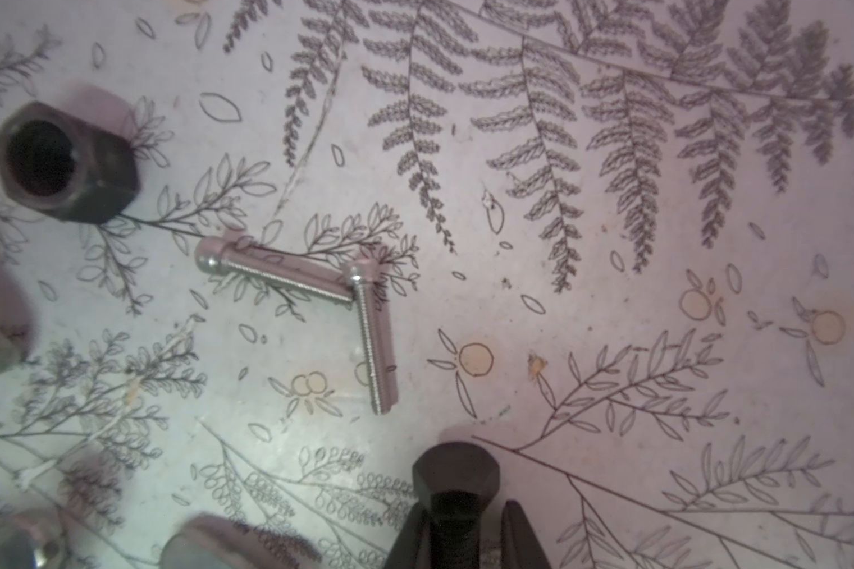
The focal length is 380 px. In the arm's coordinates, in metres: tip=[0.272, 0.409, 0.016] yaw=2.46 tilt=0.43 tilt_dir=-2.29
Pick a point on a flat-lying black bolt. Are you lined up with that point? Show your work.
Flat-lying black bolt: pixel (455, 489)
Spot straight below the gripper: (469, 528)
Error right in the picture ≈ -0.003 m
Error up in the picture ≈ 0.013 m
Picture right, in the arm's axes = (cos(yaw), sin(yaw)) = (cos(2.46), sin(2.46)) = (-0.777, 0.630)
Picture up, in the arm's axes = (-sin(yaw), cos(yaw)) = (-0.630, -0.777)
Move = error right × picture right + error up × picture up = -0.003 × (-0.777, 0.630) + 0.013 × (-0.630, -0.777) = (-0.006, -0.012) m
New position = tip + move = (0.272, 0.409) + (-0.006, -0.012) = (0.266, 0.397) m
Length of the move = √((-0.006)² + (-0.012)²) = 0.013 m
Lined up (within 0.02 m)? 0.013 < 0.02, so yes
